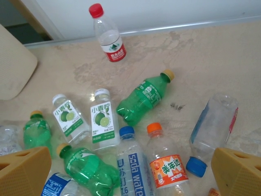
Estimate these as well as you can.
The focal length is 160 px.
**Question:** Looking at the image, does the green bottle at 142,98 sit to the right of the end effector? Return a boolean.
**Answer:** true

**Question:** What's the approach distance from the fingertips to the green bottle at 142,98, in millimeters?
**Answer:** 242 mm

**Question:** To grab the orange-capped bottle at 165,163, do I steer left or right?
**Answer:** right

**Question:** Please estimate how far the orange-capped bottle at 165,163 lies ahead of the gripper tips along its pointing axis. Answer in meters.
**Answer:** 0.121 m

